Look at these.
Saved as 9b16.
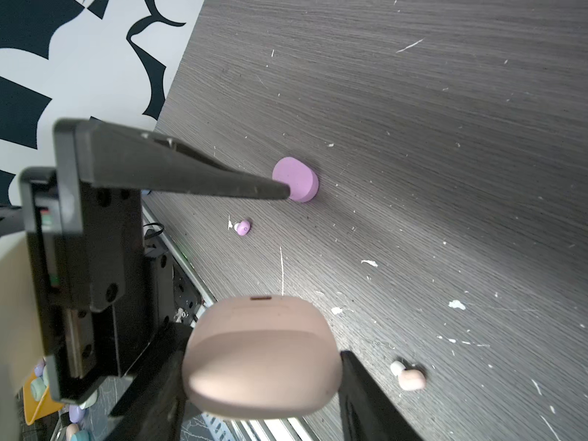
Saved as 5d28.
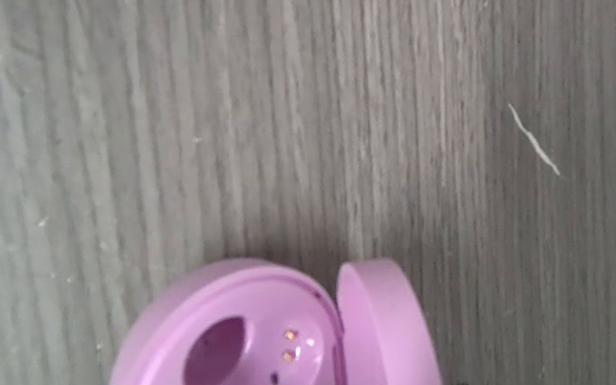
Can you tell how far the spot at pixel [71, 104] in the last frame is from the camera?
4.2 inches

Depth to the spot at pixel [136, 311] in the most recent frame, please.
4.5 inches

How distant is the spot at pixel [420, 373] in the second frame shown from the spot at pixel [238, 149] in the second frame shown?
2.3 inches

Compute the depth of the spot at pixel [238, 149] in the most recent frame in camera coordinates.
4.4 inches

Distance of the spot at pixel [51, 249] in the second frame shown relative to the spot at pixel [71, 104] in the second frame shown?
1.0 inches

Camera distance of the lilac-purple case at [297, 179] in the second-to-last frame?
11.5 inches

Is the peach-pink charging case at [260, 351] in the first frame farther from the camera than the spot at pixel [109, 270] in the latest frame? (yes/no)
no

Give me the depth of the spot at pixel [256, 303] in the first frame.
3.8 inches

